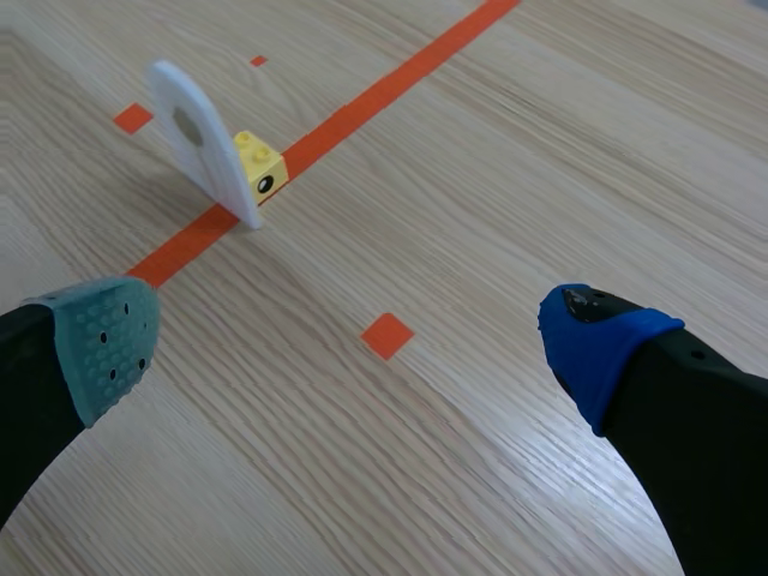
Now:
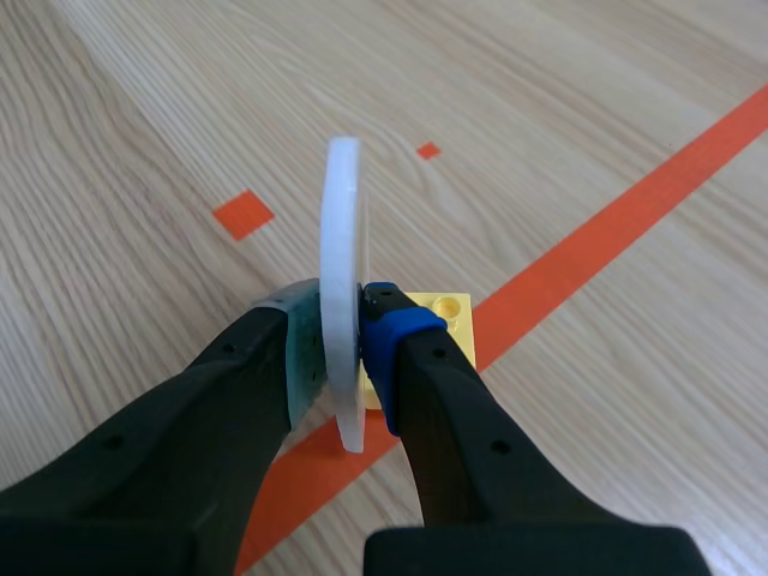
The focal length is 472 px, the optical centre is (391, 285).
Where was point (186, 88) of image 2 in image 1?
[82, 40]
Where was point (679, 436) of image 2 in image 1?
[405, 202]
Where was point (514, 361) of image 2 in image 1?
[307, 177]
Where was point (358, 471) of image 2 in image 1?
[210, 241]
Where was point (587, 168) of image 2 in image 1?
[370, 56]
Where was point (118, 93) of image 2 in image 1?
[32, 50]
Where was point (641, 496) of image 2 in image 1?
[376, 233]
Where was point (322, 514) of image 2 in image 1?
[191, 263]
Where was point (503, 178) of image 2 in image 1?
[309, 71]
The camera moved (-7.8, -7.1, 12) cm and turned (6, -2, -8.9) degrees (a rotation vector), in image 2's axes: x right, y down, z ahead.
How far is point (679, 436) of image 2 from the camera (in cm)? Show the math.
In image 1: (405, 202)
Lens distortion: small
Without the rotation = (405, 202) rotated by (-6, 2, 8.9) degrees = (430, 256)
Shift in x = 430 - 679 = -249 px
Pixels from centre = 430 - 391 = 39 px
Depth = (focal length * move right - pixels from centre * move ahead) / shift = (472 * (-7.8) - 39 * 12) / (-249) = (-3681.6 - 468) / (-249) = -4149.6 / (-249) = 16.7 cm
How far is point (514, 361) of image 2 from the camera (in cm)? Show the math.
In image 1: (307, 177)
Lens distortion: small
Without the rotation = (307, 177) rotated by (-6, 2, 8.9) degrees = (339, 218)
Shift in x = 339 - 514 = -175 px
Pixels from centre = 339 - 391 = -52 px
Depth = (focal length * move right - pixels from centre * move ahead) / shift = (472 * (-7.8) - (-52) * 12) / (-175) = (-3681.6 - (-624)) / (-175) = -3057.6 / (-175) = 17.5 cm
